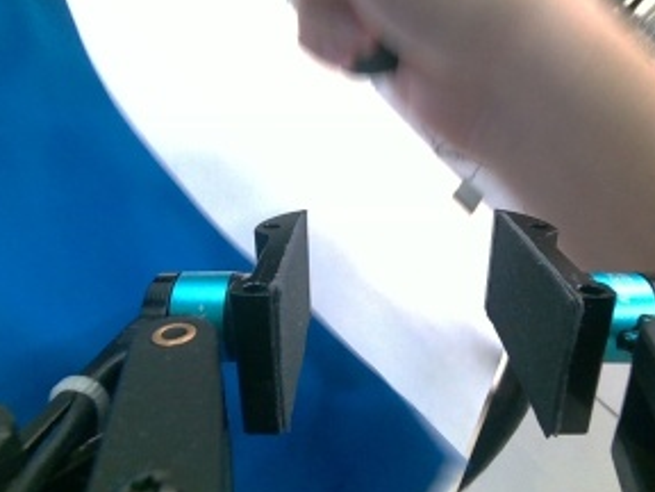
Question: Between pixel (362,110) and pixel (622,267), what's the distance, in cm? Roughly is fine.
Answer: 21

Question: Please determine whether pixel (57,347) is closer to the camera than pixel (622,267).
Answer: Yes.

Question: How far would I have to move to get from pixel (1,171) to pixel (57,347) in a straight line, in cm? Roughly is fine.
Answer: 6

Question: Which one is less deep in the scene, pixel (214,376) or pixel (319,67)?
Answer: pixel (214,376)

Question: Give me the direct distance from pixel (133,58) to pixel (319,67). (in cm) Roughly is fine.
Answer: 14

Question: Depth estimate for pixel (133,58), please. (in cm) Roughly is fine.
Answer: 22

